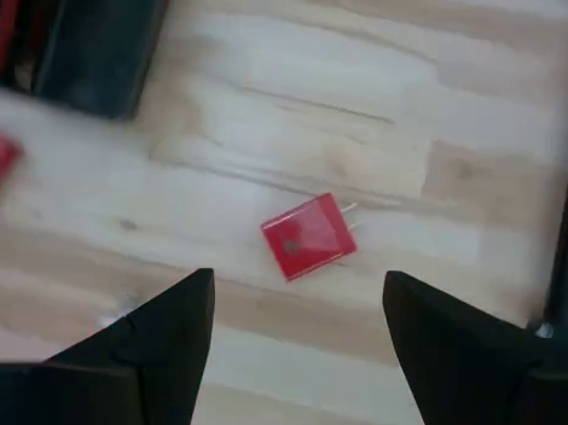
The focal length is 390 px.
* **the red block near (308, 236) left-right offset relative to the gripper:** 2.0 cm right
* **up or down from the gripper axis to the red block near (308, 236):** down
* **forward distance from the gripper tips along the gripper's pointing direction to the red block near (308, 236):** 15.8 cm
